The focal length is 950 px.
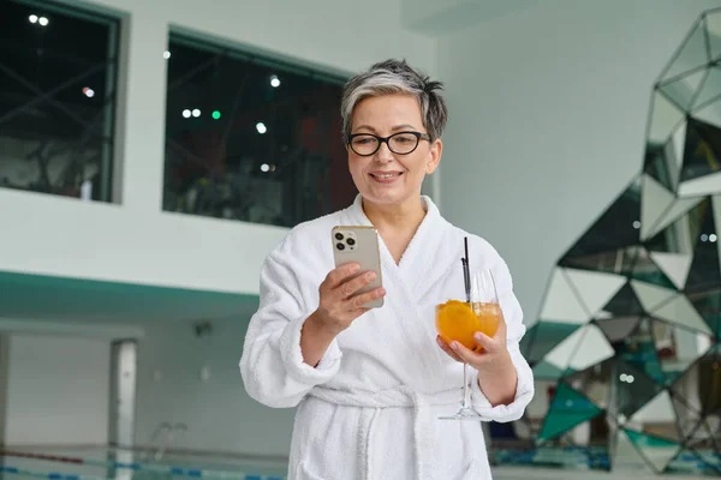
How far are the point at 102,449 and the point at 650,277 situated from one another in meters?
9.51

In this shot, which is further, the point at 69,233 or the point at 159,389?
the point at 159,389

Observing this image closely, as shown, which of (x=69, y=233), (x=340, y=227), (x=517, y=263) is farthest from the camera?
(x=517, y=263)

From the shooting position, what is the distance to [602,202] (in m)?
8.92

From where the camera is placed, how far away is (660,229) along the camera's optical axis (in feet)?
28.0

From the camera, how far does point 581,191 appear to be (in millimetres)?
9094

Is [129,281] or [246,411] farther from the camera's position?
[246,411]

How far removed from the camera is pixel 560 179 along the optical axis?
30.5 feet

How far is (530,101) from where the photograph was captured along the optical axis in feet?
31.7

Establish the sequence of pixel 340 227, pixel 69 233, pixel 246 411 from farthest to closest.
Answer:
pixel 246 411 → pixel 69 233 → pixel 340 227

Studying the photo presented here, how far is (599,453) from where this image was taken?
8.61 meters

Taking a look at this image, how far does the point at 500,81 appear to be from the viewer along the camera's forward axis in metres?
10.0

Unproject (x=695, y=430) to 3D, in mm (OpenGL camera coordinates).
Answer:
(2809, -1599, -7953)

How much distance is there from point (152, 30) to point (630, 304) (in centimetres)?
503

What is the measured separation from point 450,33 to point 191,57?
321cm

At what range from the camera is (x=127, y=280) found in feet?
26.8

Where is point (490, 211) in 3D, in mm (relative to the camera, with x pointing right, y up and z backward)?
(1365, 296, -9922)

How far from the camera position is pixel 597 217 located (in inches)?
352

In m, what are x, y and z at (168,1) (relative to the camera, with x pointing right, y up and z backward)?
(-1.78, 2.21, -8.80)

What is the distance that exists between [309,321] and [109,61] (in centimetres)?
764

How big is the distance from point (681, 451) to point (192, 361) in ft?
26.5

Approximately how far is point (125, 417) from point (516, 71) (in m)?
9.70
